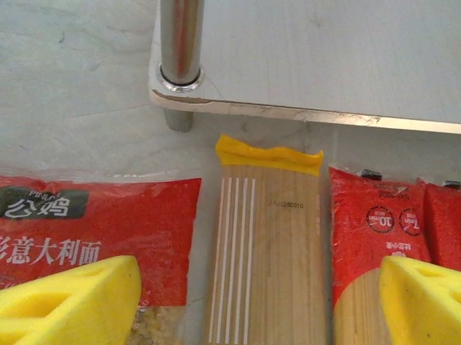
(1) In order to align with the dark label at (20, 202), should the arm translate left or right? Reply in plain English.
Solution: For the dark label at (20, 202), it's left.
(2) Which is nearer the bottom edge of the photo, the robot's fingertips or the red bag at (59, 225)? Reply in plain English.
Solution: The robot's fingertips are closer to the bottom edge than the red bag at (59, 225).
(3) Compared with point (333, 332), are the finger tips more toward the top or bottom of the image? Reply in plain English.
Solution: The finger tips are nearer the top of the image than point (333, 332).
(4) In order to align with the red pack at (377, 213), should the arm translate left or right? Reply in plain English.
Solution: For the red pack at (377, 213), it's right.
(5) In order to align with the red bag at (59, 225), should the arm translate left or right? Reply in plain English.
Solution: For the red bag at (59, 225), it's left.
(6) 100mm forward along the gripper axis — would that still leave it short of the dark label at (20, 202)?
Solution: Nope
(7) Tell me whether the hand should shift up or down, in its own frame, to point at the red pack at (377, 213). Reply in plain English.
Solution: In gripper coordinates, the vertical direction toward the red pack at (377, 213) is down.
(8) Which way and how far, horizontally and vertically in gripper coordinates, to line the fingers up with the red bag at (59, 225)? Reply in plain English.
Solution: In the gripper frame, pointing the fingers straight at the red bag at (59, 225) calls for a shift of 113mm to the left and 44mm down.
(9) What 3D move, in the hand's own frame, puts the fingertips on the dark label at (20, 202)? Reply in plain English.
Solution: It's 138mm to the left, 35mm down and 86mm forward in the gripper's frame.
